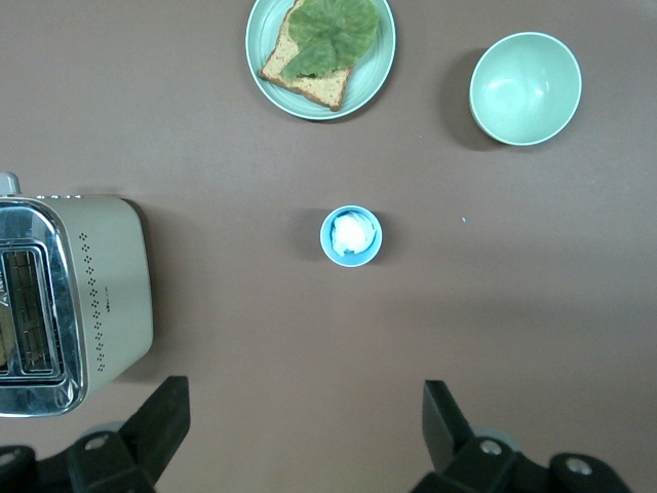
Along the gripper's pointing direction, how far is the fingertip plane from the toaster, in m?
approximately 0.269 meters
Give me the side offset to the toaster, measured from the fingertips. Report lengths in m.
0.272 meters to the left
